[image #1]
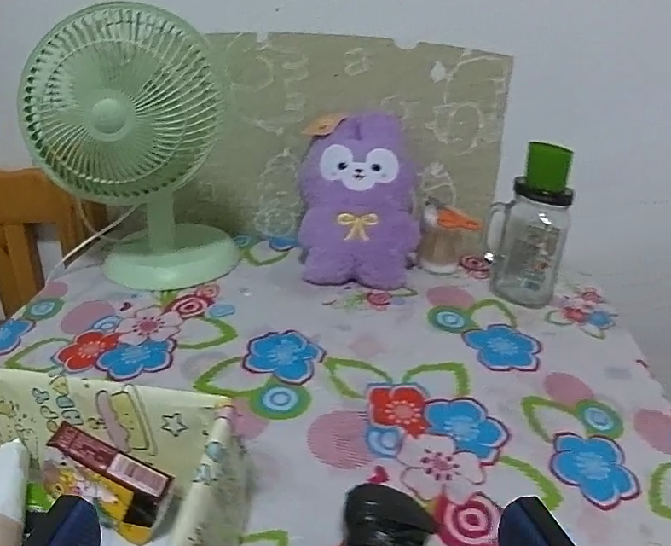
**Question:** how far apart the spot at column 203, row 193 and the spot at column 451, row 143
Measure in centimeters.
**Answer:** 34.8

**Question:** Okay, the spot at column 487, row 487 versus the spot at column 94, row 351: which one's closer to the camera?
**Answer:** spot at column 487, row 487

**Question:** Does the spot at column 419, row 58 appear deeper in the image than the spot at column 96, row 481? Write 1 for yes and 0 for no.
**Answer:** 1

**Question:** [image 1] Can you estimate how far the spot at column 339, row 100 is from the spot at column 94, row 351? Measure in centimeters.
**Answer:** 43.2

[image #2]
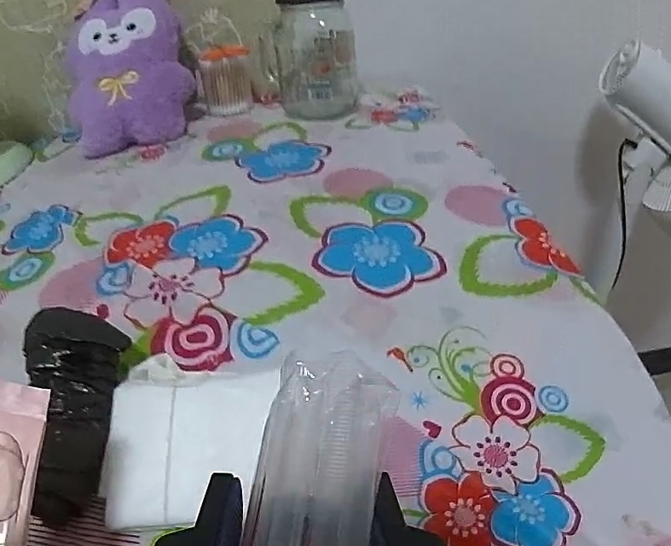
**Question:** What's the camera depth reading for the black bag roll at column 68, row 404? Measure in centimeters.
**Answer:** 20.8

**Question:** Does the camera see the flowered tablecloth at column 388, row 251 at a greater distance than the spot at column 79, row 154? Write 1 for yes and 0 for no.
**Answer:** 0

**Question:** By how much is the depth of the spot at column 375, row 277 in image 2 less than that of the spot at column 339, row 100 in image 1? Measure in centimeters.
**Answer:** 35.5

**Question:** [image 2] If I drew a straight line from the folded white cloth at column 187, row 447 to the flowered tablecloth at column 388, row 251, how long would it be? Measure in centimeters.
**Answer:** 18.6

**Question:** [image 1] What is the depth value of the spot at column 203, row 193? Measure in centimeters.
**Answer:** 72.8

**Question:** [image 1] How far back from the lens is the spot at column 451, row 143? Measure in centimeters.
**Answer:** 67.6

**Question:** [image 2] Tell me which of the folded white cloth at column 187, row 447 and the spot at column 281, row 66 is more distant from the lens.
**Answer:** spot at column 281, row 66

